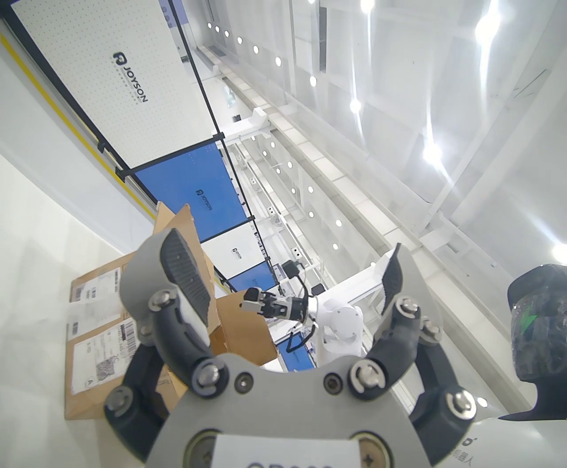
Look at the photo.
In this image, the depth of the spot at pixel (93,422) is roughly 11.4 inches.
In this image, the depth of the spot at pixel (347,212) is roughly 242.7 inches.
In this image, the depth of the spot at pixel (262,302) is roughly 20.1 inches.
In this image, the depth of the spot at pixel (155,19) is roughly 59.0 inches.
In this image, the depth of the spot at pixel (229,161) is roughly 107.2 inches.
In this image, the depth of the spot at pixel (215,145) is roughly 96.7 inches.
